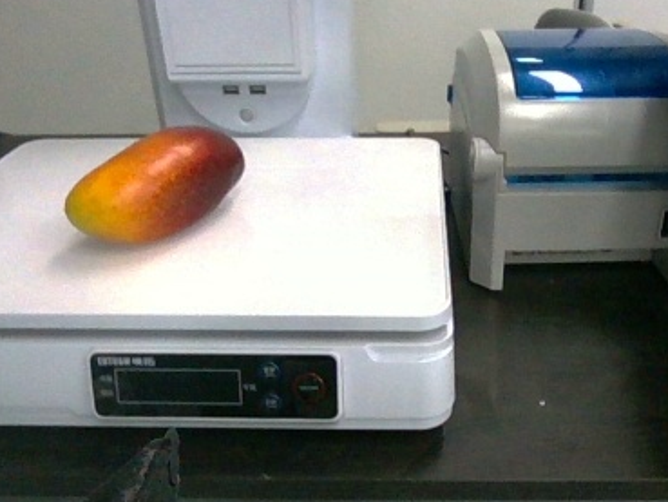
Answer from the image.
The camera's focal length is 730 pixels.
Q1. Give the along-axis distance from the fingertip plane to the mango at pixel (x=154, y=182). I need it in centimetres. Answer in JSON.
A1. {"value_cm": 31.9}

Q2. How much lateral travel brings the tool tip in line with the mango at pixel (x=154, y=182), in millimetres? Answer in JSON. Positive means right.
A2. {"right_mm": -156}

